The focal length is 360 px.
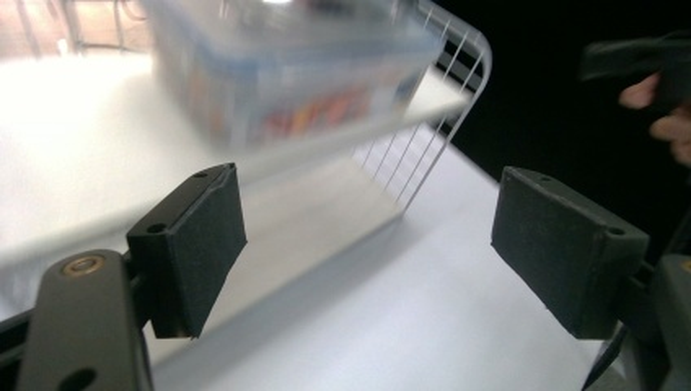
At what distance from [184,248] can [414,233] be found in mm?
435

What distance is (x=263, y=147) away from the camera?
22.9 cm

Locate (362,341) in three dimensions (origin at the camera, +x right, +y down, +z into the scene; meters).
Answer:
(0.018, 0.152, 0.368)

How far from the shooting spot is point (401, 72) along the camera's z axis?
27.0 cm

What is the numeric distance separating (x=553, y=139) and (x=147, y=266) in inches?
39.39

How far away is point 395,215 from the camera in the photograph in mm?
484

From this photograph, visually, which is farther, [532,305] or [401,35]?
[532,305]

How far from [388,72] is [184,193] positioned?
0.675ft

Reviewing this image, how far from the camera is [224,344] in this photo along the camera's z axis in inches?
12.92

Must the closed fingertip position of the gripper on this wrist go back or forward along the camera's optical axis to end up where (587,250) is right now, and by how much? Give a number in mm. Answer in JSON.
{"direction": "back", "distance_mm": 37}

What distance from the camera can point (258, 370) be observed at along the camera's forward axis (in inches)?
12.69

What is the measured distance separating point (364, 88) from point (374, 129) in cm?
3.9

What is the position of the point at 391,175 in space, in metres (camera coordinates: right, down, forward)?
(0.072, -0.032, 0.549)

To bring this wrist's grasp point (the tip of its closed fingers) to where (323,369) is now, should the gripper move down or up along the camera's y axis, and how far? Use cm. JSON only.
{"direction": "down", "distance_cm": 15.9}

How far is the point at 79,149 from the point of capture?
19.0cm

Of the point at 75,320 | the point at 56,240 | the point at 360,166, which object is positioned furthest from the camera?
the point at 360,166

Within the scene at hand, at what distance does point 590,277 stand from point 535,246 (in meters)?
0.018

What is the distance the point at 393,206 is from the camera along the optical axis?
0.491 meters

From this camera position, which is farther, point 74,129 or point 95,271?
point 74,129

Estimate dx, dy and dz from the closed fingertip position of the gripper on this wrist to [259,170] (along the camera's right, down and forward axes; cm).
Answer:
(-6.3, -2.3, 10.8)

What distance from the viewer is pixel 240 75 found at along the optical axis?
0.181 meters

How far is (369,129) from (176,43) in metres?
0.144

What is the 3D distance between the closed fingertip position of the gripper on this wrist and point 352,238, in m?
0.325

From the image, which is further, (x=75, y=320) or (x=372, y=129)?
(x=372, y=129)

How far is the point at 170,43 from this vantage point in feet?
0.701

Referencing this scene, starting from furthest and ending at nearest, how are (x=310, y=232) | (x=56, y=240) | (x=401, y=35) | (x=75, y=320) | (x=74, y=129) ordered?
1. (x=310, y=232)
2. (x=401, y=35)
3. (x=74, y=129)
4. (x=56, y=240)
5. (x=75, y=320)

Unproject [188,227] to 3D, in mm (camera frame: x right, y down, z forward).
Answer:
(-34, 7, 76)
